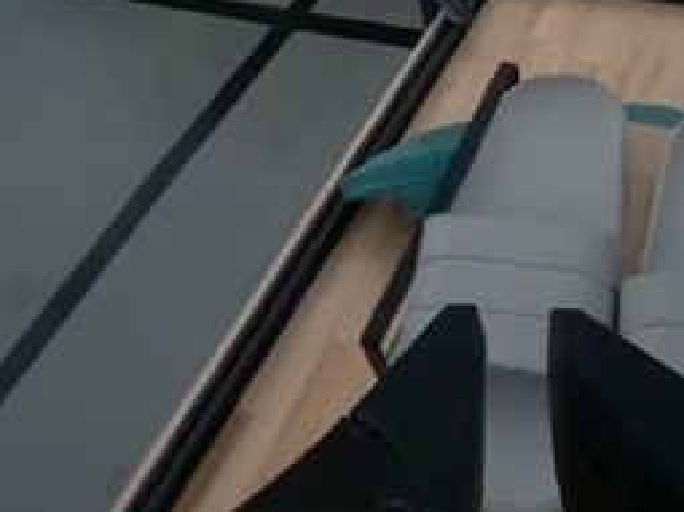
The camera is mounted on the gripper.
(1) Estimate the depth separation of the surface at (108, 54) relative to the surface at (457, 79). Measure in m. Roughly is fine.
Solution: That's about 1.8 m.
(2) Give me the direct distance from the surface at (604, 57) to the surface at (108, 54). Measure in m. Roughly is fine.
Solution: Roughly 2.0 m.
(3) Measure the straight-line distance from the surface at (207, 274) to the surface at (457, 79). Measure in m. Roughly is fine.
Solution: The distance is about 1.2 m.
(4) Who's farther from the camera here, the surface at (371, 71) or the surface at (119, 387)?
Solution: The more distant is the surface at (371, 71).
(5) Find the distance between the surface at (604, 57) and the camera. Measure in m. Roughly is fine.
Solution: It's roughly 0.7 m from the lens.
